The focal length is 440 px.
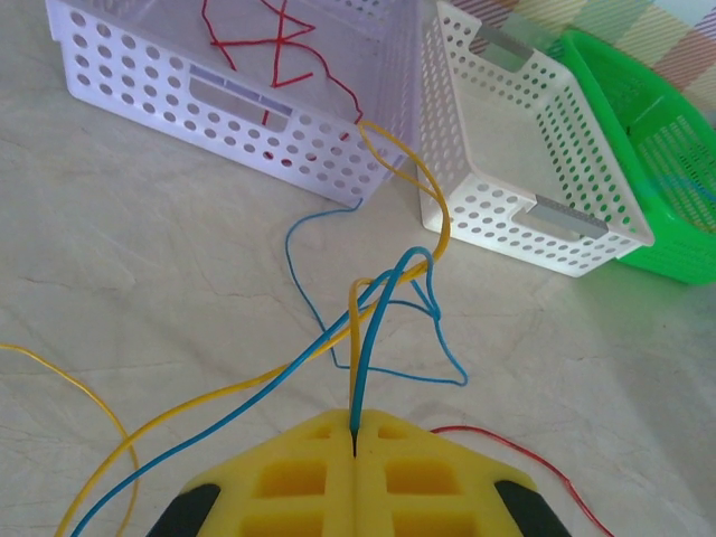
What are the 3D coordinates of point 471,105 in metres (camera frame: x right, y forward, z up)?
(0.155, 0.564, 0.212)

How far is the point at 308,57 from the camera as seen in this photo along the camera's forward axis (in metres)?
0.468

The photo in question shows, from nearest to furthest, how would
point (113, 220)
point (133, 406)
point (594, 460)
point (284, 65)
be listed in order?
point (133, 406)
point (113, 220)
point (594, 460)
point (284, 65)

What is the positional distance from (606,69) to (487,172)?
0.336 m

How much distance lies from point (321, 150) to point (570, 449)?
296 mm

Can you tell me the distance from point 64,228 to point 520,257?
378 millimetres

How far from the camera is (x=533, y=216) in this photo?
0.385m

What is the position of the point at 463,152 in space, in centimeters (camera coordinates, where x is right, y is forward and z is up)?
(8.9, 34.8, 9.3)

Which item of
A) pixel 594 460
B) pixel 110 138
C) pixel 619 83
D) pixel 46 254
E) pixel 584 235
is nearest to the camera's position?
pixel 46 254

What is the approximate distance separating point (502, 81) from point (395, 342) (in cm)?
42.0

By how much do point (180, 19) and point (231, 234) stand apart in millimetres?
247

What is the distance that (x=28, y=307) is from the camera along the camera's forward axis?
233mm

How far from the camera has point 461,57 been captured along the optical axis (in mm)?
546

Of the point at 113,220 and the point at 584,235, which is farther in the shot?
the point at 584,235

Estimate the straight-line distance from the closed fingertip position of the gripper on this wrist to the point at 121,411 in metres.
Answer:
0.183

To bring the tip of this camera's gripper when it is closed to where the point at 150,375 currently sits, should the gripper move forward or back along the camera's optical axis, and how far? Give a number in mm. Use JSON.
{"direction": "forward", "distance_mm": 148}

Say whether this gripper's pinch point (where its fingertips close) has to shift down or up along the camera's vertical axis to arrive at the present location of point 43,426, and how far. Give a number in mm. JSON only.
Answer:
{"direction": "down", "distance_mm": 40}

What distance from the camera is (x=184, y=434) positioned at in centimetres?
23.2

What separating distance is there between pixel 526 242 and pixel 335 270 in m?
0.190

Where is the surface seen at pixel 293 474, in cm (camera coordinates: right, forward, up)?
(-1.0, 7.3, -3.4)

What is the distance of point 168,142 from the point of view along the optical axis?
332 mm

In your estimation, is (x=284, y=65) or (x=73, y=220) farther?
(x=284, y=65)

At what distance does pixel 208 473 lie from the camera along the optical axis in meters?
0.067

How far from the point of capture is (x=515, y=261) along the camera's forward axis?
1.422 feet

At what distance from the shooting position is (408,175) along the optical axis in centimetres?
43.5

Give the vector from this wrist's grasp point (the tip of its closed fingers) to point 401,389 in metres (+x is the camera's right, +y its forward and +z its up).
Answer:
(0.033, 0.209, -0.047)

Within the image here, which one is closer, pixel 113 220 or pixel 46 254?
pixel 46 254
